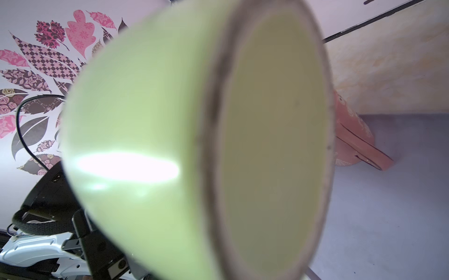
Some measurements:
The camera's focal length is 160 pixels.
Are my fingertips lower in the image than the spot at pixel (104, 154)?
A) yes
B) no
A) yes
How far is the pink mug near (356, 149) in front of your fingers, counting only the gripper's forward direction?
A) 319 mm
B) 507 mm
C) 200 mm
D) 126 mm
D) 126 mm
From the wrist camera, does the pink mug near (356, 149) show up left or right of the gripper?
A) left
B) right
B) right
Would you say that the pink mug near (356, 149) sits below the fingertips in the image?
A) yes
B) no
B) no
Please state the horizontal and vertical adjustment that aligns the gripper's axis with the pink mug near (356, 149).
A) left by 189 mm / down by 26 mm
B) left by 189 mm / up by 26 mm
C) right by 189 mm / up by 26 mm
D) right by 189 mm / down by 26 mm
D) right by 189 mm / down by 26 mm
